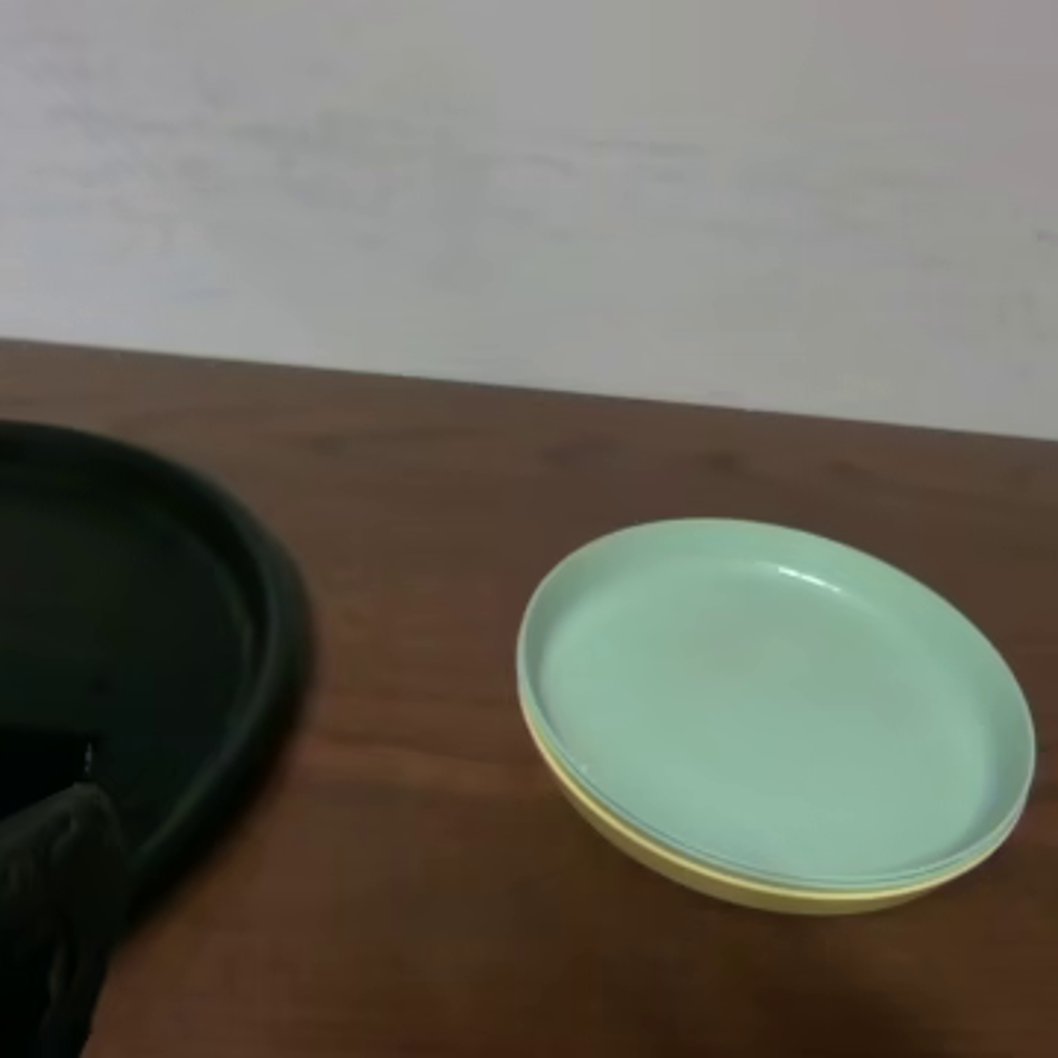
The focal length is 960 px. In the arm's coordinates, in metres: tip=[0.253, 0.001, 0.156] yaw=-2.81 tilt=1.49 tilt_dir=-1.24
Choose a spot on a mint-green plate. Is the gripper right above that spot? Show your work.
Mint-green plate: at (783, 697)
Going straight down, the gripper lands: below the image
Gap right in the image ≈ 0.084 m
Gap up in the image ≈ 0.225 m
Image right, in the arm's axes = (cos(yaw), sin(yaw)) = (cos(-2.81), sin(-2.81)) = (-0.946, -0.326)
Image up, in the arm's axes = (-sin(yaw), cos(yaw)) = (0.326, -0.946)
Move = gap right × image right + gap up × image up = 0.084 × (-0.946, -0.326) + 0.225 × (0.326, -0.946) = (-0.006, -0.240) m
Goal = tip + move = (0.253, 0.001) + (-0.006, -0.240) = (0.247, -0.239) m
Length of the move = √((-0.006)² + (-0.240)²) = 0.240 m
Lined up (within 0.02 m)? 0.240 ≥ 0.02, so no
